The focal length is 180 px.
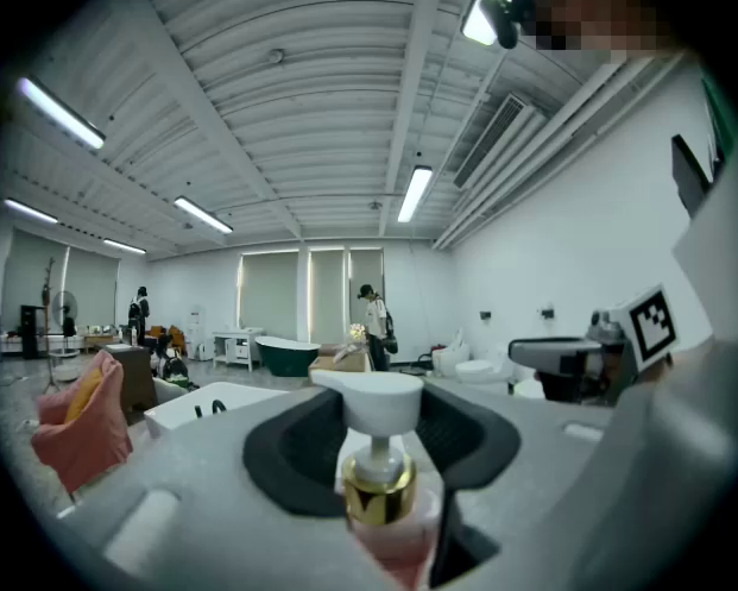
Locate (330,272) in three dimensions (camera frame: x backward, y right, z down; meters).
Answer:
(-3.815, -0.819, -0.487)

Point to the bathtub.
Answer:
(210, 401)

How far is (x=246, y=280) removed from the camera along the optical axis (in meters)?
3.716

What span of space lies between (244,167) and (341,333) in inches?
126.98

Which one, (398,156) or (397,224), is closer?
(398,156)

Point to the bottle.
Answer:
[376,484]

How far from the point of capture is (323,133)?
139.0 centimetres

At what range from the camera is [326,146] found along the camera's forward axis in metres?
1.581

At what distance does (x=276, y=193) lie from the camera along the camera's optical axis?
2.286 m

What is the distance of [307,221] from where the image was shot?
3.234 m

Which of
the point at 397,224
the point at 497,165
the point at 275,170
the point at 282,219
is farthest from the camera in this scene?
the point at 397,224

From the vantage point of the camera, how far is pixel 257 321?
11.973ft

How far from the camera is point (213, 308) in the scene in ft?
11.596

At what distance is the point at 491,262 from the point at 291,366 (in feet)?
12.384

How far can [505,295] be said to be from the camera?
7.284ft

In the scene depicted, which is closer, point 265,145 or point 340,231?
point 265,145

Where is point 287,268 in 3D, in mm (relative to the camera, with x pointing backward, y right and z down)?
(-3768, -1815, -600)

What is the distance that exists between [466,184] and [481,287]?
1738mm

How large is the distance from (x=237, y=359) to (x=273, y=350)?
3.258 ft
